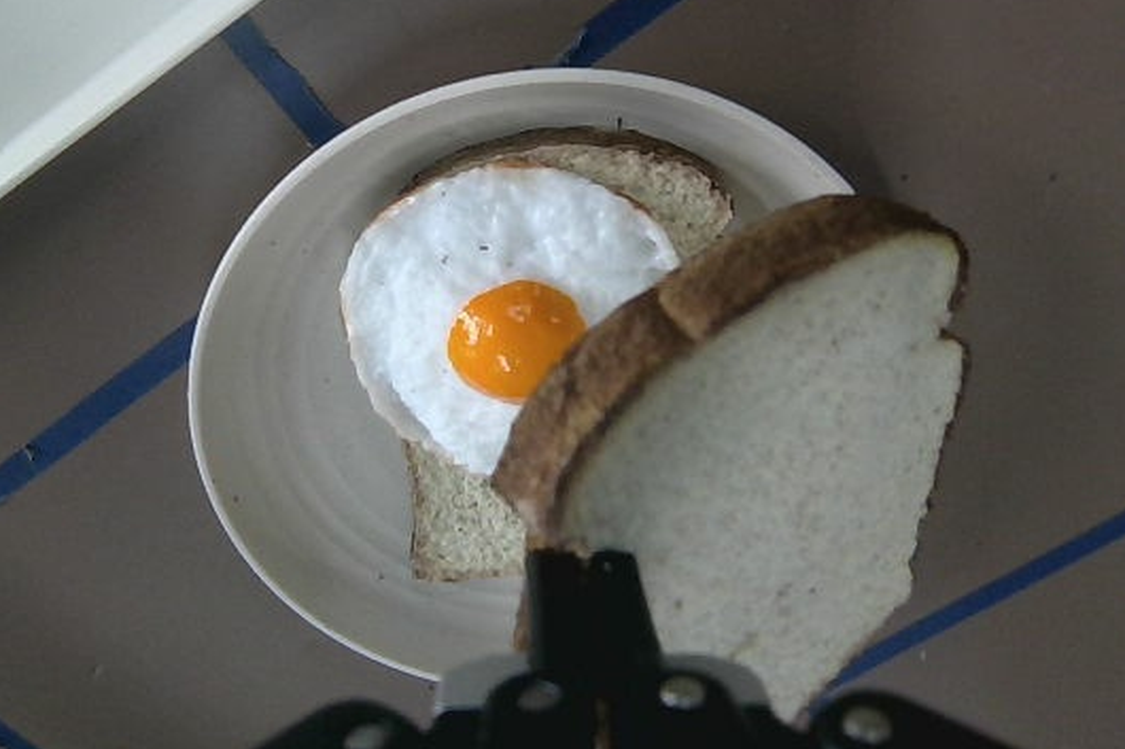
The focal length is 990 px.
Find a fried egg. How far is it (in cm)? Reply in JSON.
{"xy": [508, 323], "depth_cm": 25.0}
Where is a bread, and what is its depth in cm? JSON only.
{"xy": [780, 448], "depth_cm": 17.7}
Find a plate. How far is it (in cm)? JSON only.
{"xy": [257, 425], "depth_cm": 28.0}
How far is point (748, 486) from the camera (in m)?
0.18
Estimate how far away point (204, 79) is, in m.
0.25
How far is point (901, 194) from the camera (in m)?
0.27
